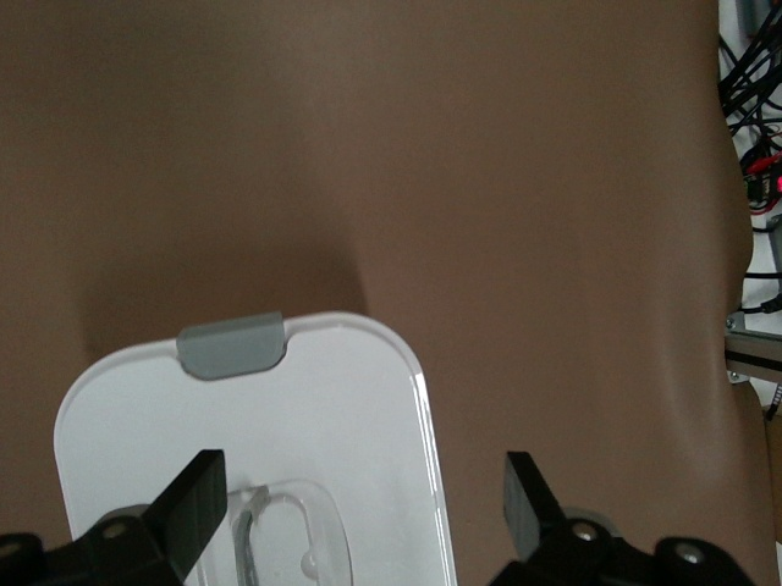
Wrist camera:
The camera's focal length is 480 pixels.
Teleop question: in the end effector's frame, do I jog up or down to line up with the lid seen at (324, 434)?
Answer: down
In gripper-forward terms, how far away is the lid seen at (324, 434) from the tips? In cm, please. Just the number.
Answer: 14
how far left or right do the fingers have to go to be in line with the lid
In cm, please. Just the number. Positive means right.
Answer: -4
